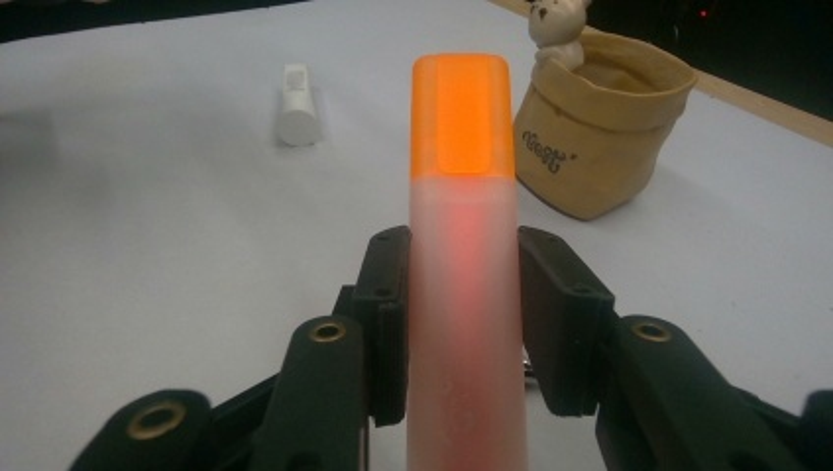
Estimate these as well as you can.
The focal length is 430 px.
Question: Farther one, the tan sack-shaped pot at (600,112) or the orange highlighter at (466,415)? Tell me briefly.
Answer: I think the tan sack-shaped pot.

Question: I'd like to know the width of the tan sack-shaped pot at (600,112). Tell me briefly.
Answer: Probably around 0.074 m.

